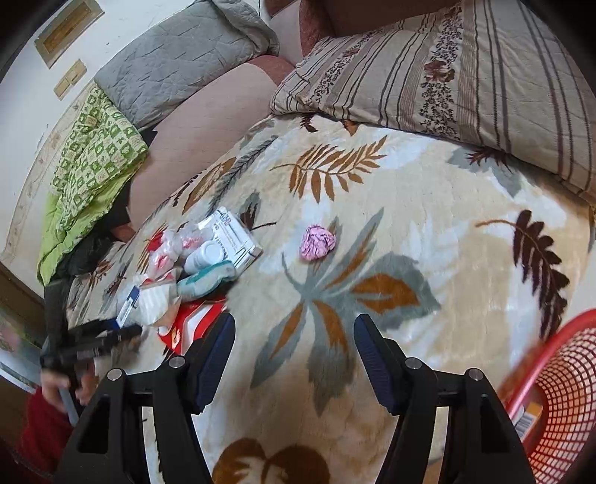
Looking from the camera, how much further away is the spot at <260, 117> than the pink crumpled paper ball at <317, 242>? Answer in cm.
approx. 37 cm
quick q: the spot at <454, 104> farther from cam than the spot at <315, 398>? Return a boolean.
true
Quick one: depth of the spot at <385, 352>? Answer in cm.
approx. 8 cm
